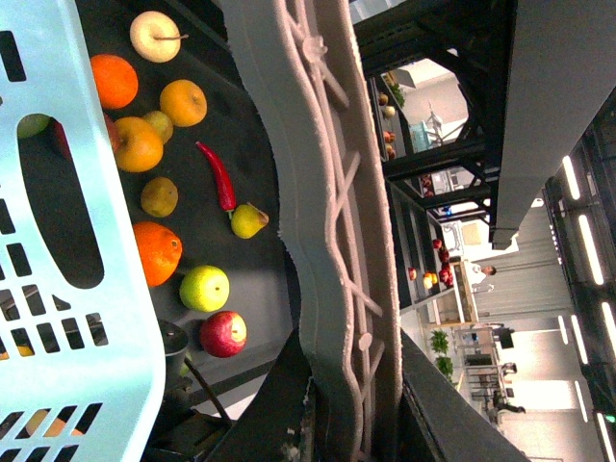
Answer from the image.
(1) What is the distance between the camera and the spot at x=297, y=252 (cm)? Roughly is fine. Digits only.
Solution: 7
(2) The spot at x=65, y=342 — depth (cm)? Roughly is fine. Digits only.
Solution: 24
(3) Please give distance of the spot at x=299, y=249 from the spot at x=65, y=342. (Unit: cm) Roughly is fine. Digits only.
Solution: 23
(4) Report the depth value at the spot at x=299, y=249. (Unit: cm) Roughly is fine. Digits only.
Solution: 7
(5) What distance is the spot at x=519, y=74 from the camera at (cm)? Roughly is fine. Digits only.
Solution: 37
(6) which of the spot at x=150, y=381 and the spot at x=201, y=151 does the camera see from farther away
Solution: spot at x=201, y=151
